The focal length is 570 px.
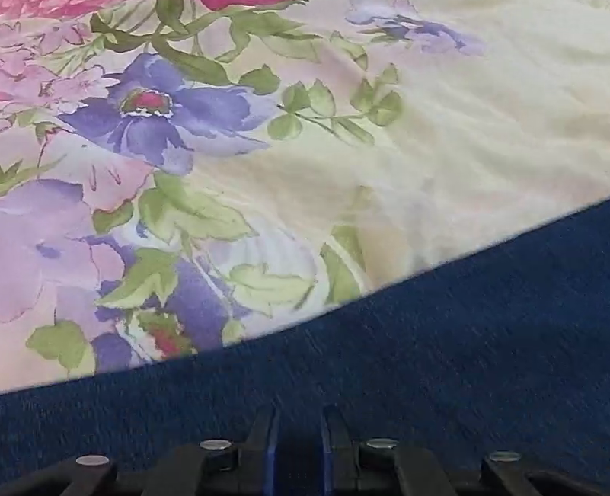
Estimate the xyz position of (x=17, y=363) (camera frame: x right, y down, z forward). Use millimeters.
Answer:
(-99, 39, 175)

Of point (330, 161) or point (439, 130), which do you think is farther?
point (439, 130)

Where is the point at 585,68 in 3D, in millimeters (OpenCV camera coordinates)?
(212, -139, 379)

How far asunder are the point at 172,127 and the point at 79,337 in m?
0.13

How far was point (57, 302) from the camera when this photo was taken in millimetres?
196

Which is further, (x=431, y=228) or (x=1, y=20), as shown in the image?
(x=1, y=20)

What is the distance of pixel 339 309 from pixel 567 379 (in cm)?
8.1

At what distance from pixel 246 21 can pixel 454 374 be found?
282mm

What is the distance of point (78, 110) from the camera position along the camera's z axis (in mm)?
280

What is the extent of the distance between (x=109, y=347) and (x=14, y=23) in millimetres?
299

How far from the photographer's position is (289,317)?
0.20m

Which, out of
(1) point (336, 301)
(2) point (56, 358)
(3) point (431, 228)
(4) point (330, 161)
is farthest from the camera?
(4) point (330, 161)

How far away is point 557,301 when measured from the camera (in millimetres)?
194

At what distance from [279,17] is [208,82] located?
9.1cm

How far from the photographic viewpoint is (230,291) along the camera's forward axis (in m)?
0.21

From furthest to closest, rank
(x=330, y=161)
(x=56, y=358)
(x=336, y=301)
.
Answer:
(x=330, y=161)
(x=336, y=301)
(x=56, y=358)

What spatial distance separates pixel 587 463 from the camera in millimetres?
149

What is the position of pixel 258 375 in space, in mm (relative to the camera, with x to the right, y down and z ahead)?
(-13, 37, 161)

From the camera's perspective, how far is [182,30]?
35.0 cm

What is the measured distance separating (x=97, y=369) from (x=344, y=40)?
0.867ft

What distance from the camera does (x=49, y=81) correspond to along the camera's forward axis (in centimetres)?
29.8

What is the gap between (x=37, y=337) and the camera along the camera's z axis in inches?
7.26

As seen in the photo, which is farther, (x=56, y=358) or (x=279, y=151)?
(x=279, y=151)
